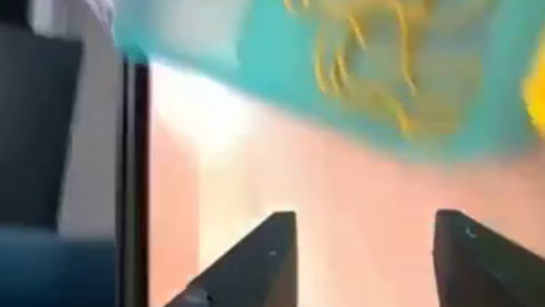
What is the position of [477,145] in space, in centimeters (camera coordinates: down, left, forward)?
(-0.3, -7.5, 20.6)

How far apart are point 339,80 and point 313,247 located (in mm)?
77

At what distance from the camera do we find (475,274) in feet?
0.281

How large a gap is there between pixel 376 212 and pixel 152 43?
125 millimetres

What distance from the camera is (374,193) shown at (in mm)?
241

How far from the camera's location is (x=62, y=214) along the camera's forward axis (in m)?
1.518

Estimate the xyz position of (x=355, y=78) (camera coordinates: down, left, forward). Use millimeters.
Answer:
(-34, -37, 255)

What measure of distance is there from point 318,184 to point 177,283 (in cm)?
11.3

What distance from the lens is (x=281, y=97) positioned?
0.940ft

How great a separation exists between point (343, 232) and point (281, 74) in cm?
8.8

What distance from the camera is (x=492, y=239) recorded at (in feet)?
0.284

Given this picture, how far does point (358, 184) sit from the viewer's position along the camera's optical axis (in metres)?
0.248

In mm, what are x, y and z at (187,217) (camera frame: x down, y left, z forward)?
(36, 47, 327)

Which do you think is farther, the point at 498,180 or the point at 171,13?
the point at 171,13

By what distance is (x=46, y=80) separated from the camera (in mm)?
1616

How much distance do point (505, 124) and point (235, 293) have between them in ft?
0.528

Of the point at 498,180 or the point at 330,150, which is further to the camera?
the point at 330,150

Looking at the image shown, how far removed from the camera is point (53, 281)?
0.796m

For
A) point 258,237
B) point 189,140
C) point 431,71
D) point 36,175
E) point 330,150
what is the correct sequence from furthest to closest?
point 36,175 > point 189,140 > point 330,150 > point 431,71 > point 258,237

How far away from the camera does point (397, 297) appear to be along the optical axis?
22.6 centimetres

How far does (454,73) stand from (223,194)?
14.2 centimetres

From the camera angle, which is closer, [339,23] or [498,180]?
[498,180]

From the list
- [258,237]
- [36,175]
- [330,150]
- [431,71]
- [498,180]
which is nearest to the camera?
[258,237]
